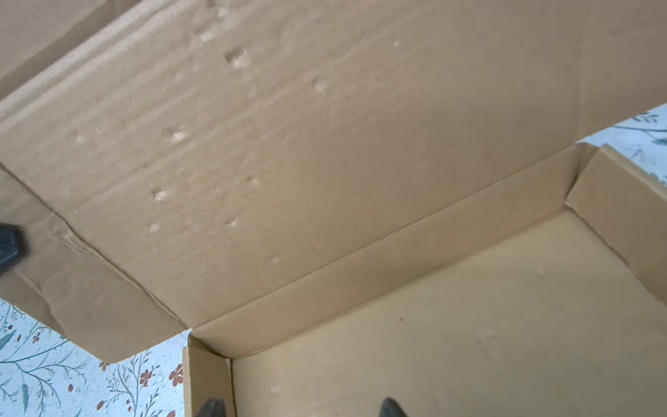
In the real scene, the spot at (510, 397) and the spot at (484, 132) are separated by 13.8 cm, point to point.
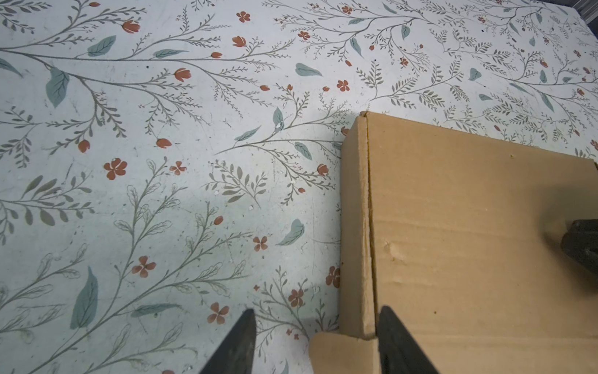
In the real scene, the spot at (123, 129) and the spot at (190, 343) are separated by 17.2 cm, point to point.
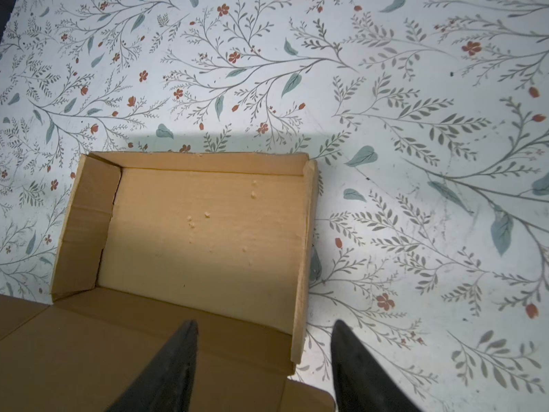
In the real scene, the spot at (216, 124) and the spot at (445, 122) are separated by 25.0 cm, point to point.
